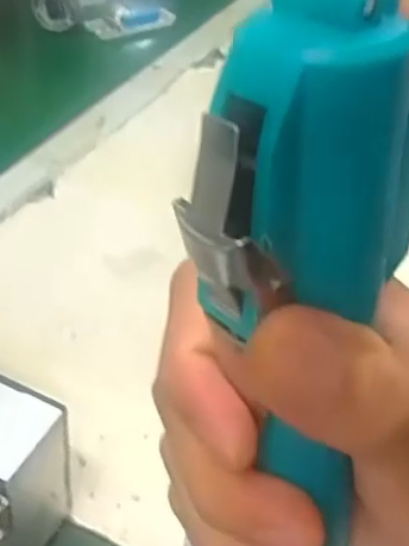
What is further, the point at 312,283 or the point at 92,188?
the point at 92,188

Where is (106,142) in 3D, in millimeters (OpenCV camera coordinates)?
(-85, -114, 611)

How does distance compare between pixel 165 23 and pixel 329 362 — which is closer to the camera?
pixel 329 362

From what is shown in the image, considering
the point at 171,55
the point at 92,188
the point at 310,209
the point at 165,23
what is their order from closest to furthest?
the point at 310,209 → the point at 92,188 → the point at 171,55 → the point at 165,23

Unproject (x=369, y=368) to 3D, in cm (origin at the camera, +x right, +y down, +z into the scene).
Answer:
(3.2, 1.8, 14.6)

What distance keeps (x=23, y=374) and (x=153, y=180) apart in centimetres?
23.6

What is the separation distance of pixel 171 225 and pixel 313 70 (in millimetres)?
417

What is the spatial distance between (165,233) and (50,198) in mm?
94

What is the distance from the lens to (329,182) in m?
0.130

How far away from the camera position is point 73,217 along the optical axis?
518 millimetres

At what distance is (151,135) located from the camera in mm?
632

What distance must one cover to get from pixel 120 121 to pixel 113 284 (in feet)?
0.708

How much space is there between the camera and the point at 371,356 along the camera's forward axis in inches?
5.82

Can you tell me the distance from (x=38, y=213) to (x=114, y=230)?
58 millimetres

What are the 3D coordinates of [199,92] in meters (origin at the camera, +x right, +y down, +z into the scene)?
(-0.005, -0.177, 0.688)

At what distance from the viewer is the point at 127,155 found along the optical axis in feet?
1.966

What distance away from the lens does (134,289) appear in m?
0.467

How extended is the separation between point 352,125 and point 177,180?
46.4cm

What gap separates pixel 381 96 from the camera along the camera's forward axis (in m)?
0.124

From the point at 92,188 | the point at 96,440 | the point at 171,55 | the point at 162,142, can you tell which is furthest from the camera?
the point at 171,55

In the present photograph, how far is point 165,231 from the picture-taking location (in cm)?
52.0

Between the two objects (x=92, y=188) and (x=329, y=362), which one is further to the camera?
(x=92, y=188)

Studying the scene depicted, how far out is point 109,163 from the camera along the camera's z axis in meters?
0.583
